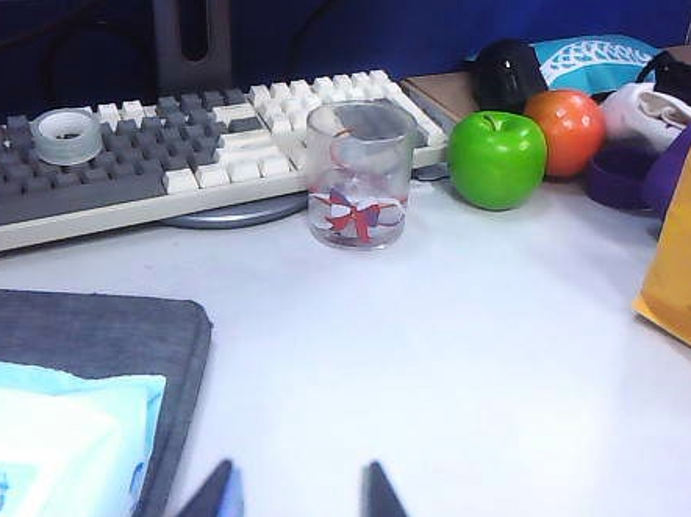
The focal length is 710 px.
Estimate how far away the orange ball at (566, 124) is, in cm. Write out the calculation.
Actual span ≈ 7.1 cm
Opposite edges: (554, 90), (583, 168)
Span in the image = √((583 - 554)² + (168 - 90)²) = 83 px
Depth = focal length × actual span / span in the image = 710 × 7.1 / 83 = 60.7 cm
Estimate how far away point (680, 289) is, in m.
0.44
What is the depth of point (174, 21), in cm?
59.5
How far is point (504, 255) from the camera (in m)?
0.52
